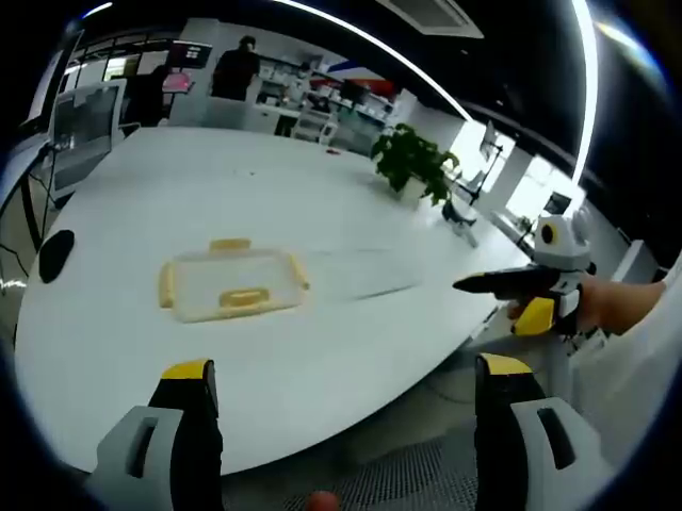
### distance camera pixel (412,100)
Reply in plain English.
Pixel (412,100) lies at roughly 509.9 centimetres from the camera.

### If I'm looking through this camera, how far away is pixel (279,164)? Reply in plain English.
The depth at pixel (279,164) is 69.6 centimetres.

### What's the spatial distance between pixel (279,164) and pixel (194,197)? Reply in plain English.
Straight-line distance, pixel (279,164) to pixel (194,197): 38.1 centimetres.

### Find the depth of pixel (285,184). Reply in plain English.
Measured from the camera, pixel (285,184) is 57.4 centimetres away.

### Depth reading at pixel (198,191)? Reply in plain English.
In camera coordinates, pixel (198,191) has a depth of 40.0 centimetres.

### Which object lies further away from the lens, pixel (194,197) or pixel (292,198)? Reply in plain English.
Between pixel (194,197) and pixel (292,198), the more distant from the lens is pixel (292,198).

